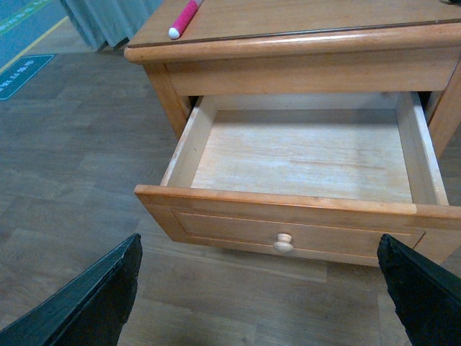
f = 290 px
Operator: Exercise: find the lateral displacement from the fingertips to the round knob. In millimeters, please.
Robot: Right by 55 mm.
Operator: I need the approach-axis distance from the fingertips to the round knob. In millimeters, please.
Robot: 184 mm.
